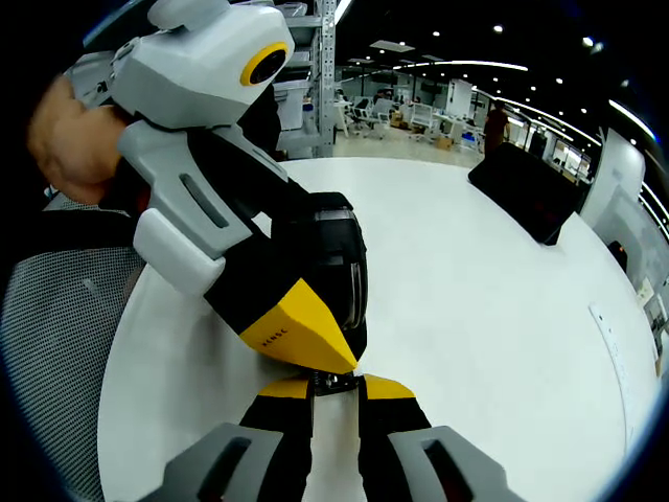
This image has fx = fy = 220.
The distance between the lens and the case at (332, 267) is 9.1 centimeters.
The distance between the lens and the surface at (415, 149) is 300.2 centimeters.
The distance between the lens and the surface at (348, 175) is 35.0 centimeters.
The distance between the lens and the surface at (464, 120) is 347.0 centimeters.
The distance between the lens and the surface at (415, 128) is 354.0 centimeters.
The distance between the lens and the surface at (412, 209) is 27.4 centimeters.
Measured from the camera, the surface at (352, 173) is 35.8 centimeters away.
